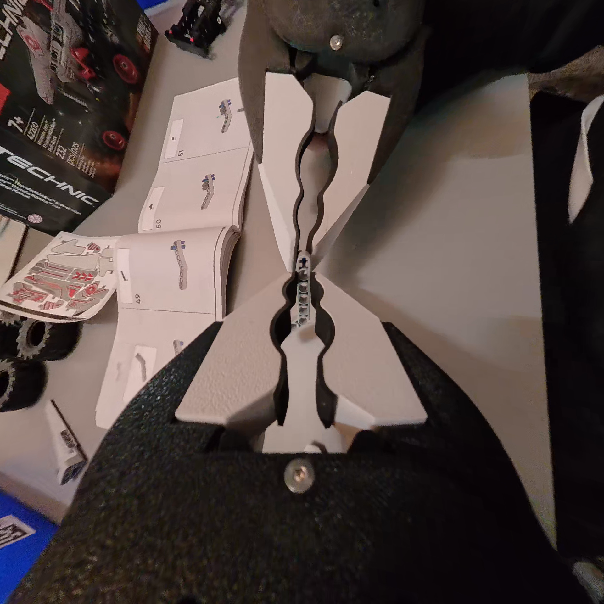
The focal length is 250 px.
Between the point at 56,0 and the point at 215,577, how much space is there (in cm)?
46.6

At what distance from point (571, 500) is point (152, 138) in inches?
20.94

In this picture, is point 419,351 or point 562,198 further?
point 562,198

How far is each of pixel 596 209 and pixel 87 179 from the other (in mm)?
467

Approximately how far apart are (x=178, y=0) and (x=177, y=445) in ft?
1.90

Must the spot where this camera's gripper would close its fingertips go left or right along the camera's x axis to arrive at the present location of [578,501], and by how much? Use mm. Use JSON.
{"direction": "right", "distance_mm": 200}

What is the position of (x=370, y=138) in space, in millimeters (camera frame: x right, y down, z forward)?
(36, -85, 132)

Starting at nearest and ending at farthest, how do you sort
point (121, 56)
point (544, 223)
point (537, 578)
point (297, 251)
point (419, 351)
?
point (537, 578) → point (419, 351) → point (297, 251) → point (544, 223) → point (121, 56)

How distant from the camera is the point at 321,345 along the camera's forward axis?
192 mm

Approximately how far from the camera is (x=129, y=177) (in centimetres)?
31.1

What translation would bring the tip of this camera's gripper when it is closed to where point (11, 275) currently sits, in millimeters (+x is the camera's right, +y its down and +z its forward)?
(-395, -22, 192)

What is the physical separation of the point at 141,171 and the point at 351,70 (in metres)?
0.29

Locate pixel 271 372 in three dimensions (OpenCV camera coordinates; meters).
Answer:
(-0.009, 0.021, 0.076)

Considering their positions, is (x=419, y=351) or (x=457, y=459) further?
(x=419, y=351)

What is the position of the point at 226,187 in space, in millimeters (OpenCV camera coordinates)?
(-75, -113, 250)

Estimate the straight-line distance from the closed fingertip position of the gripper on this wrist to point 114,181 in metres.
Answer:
0.31

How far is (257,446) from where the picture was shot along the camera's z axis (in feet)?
0.59

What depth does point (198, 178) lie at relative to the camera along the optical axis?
0.882ft

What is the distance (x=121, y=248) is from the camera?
24.7 centimetres

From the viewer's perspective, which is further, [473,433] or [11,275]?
[11,275]

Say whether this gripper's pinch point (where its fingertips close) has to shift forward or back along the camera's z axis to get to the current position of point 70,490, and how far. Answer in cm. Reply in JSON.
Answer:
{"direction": "forward", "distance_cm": 8.1}

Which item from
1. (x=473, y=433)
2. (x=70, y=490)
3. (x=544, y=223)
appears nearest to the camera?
(x=473, y=433)

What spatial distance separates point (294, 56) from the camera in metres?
0.13

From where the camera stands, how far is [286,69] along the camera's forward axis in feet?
0.40

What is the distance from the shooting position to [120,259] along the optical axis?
0.810 feet

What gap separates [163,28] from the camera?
0.36 meters

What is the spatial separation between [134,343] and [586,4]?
1.385 ft
